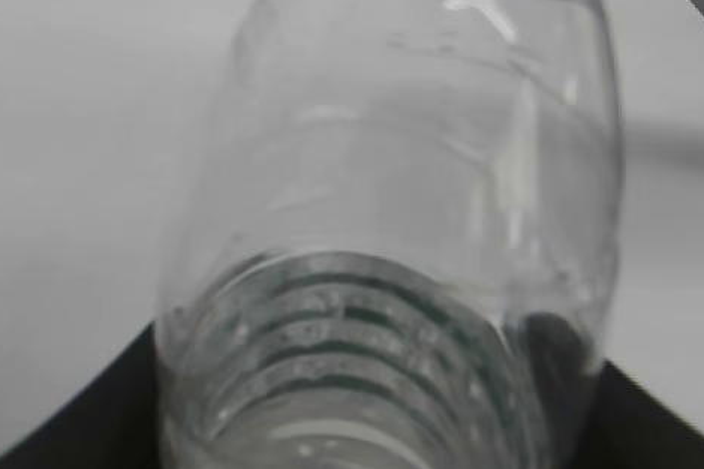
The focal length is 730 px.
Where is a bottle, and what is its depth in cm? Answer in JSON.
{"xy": [390, 128], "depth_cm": 36.2}
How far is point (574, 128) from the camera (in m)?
0.395
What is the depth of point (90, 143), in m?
0.331
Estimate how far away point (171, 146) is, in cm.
33.7
